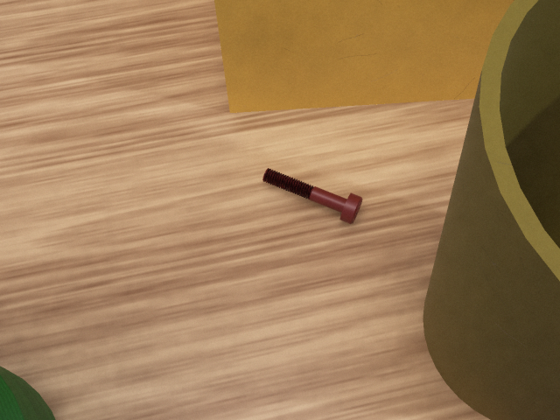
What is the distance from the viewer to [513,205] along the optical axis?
3.40 inches

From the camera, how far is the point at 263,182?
210mm

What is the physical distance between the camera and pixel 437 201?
20.7 cm

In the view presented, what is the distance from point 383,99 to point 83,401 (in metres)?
0.139

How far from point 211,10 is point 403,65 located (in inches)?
3.30

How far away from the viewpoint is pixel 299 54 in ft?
0.646

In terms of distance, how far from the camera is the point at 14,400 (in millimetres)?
149

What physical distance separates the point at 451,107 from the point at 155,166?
0.350 ft

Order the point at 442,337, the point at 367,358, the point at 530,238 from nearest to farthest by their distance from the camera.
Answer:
the point at 530,238, the point at 442,337, the point at 367,358

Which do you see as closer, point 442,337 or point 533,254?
point 533,254

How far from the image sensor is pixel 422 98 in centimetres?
22.3

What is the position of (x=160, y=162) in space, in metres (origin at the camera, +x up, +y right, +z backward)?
(0.016, -0.041, -0.214)

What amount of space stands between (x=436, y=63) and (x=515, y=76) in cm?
8.9

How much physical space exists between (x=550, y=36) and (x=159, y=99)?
144 millimetres

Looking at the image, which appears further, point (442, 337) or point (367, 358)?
point (367, 358)

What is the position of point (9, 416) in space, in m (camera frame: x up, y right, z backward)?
(-0.048, -0.063, -0.146)

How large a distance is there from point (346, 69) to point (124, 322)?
0.352 ft

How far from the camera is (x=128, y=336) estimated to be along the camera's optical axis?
0.188 metres

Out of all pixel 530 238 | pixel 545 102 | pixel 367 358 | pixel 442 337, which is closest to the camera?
pixel 530 238

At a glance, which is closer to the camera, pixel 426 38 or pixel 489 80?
pixel 489 80

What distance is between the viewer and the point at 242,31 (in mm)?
186

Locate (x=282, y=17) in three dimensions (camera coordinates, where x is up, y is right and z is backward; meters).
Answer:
(0.056, 0.001, -0.182)

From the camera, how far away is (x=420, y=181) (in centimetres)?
21.0
